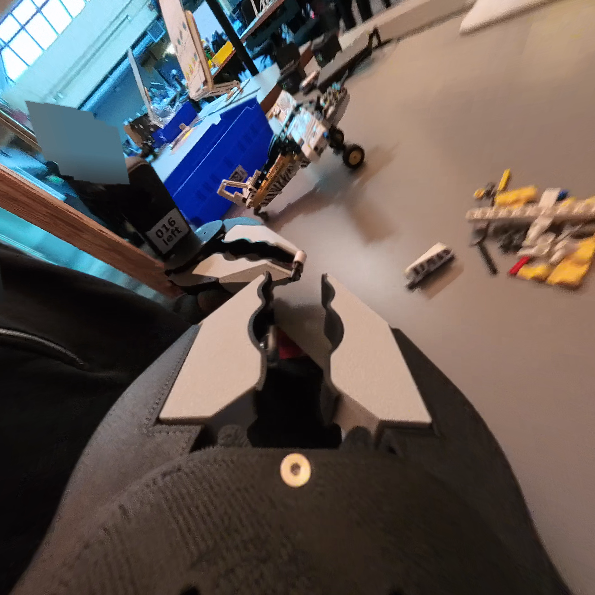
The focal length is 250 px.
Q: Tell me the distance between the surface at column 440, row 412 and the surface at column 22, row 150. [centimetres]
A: approximately 716.5 cm
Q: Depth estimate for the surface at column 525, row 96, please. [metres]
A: approximately 0.257 m
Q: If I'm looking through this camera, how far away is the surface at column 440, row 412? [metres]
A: approximately 0.065 m
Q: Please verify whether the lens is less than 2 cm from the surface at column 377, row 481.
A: no
